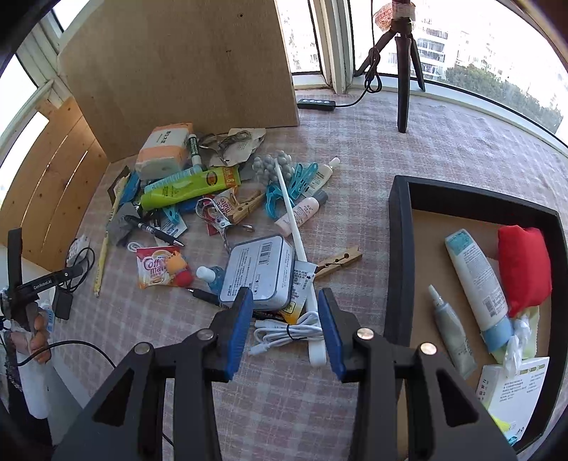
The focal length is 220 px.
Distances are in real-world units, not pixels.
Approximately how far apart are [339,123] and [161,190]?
0.950ft

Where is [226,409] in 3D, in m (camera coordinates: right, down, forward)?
(-0.063, 0.189, 0.177)

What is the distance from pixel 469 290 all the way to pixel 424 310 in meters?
0.054

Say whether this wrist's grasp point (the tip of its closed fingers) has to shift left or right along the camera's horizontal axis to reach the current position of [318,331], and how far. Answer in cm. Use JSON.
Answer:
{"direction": "right", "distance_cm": 2.6}

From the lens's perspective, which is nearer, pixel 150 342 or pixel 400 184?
pixel 400 184

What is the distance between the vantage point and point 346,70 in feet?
1.012

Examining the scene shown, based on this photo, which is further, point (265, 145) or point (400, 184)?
point (265, 145)

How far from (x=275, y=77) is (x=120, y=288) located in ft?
1.317

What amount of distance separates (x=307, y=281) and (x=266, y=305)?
4.1 cm

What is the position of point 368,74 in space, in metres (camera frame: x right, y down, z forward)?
(0.125, -0.241, 0.242)

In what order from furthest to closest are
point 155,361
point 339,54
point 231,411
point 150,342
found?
1. point 339,54
2. point 150,342
3. point 231,411
4. point 155,361

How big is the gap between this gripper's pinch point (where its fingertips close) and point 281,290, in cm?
4.7

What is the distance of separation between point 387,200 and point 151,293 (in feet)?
1.088

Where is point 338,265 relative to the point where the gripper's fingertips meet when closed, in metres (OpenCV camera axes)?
(0.051, -0.008, 0.080)

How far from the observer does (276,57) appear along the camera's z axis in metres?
0.230

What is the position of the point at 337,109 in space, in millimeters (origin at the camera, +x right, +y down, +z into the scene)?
(91, -218, 325)

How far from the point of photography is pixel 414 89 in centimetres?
30.2

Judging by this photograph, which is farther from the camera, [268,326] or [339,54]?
[339,54]

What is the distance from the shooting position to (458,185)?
0.581 feet

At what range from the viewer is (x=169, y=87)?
278 millimetres

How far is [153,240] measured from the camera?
290 millimetres

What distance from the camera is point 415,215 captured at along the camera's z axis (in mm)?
220

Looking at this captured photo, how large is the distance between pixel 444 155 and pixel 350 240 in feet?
0.692

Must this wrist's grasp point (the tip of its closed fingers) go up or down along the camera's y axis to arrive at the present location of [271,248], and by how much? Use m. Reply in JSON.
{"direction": "up", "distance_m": 0.026}

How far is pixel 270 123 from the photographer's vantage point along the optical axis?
324 mm

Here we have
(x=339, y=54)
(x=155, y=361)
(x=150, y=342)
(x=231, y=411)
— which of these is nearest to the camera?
(x=155, y=361)

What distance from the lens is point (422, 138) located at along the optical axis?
0.873 feet
